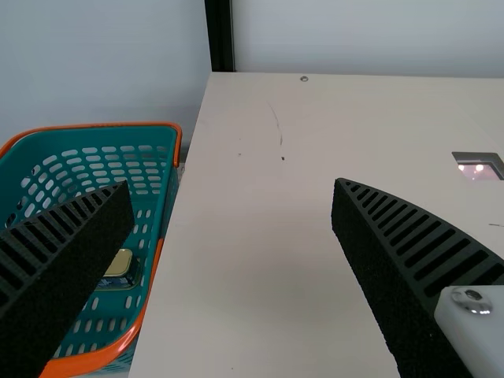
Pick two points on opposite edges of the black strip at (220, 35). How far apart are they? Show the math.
Physical span ≈ 3.9 cm
Endpoints: (209, 36), (231, 35)
Apparent span = √((231 − 209)² + (36 − 35)²) = 22 px
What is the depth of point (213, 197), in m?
0.372
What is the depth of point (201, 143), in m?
0.437
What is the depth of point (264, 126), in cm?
46.0
